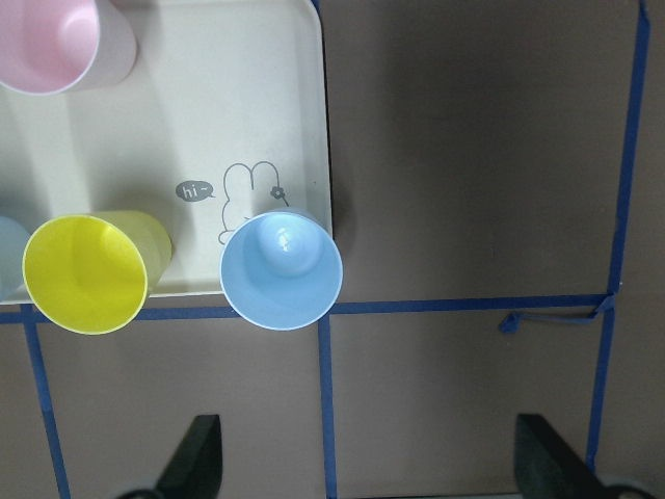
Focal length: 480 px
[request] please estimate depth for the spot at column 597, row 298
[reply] Around 40.0 centimetres
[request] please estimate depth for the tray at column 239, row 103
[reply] Around 35.3 centimetres
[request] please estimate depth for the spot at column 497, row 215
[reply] Around 38.1 centimetres
